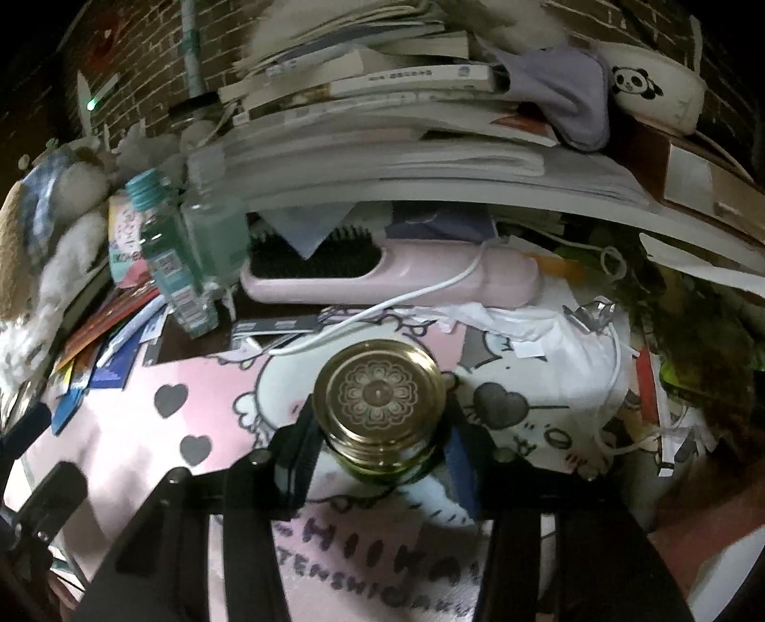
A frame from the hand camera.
Depth reading at the gold patterned lid? Round it. Spell it out.
nine centimetres

the gold patterned lid, width
Round it. Spell it out.
four centimetres

